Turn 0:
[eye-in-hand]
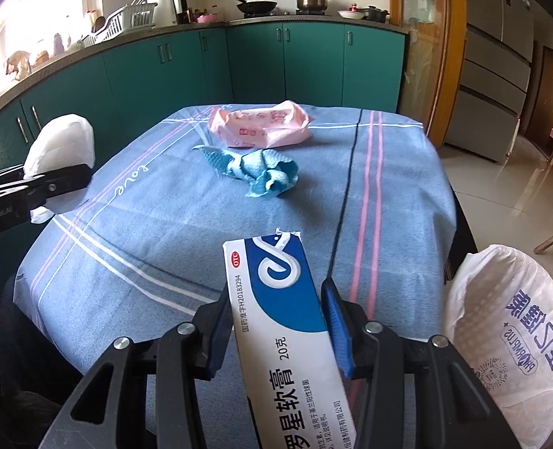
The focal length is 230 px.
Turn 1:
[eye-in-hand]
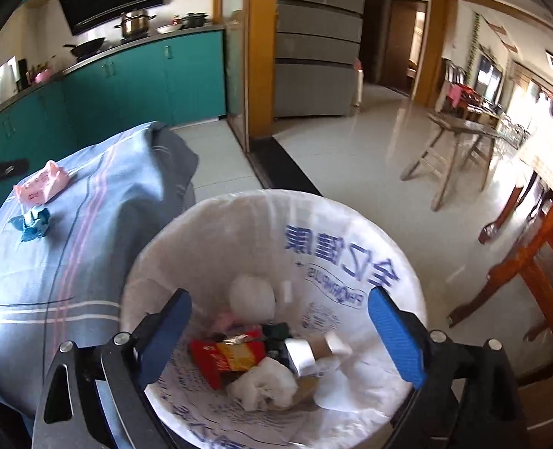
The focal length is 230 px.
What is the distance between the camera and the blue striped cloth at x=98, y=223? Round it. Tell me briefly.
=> Approximately 9 inches.
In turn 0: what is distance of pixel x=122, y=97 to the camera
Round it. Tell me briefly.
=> It's about 26 inches away.
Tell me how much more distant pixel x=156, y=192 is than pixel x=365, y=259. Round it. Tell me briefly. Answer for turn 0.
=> Roughly 3 inches.
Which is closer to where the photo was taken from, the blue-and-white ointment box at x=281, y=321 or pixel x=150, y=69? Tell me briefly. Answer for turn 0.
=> Pretty sure it's the blue-and-white ointment box at x=281, y=321.
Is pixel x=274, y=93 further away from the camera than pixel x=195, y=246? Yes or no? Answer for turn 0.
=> yes
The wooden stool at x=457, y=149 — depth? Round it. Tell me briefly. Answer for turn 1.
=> Close to 32 inches.
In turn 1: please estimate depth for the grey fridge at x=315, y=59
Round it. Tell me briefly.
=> Depth: 55 inches.
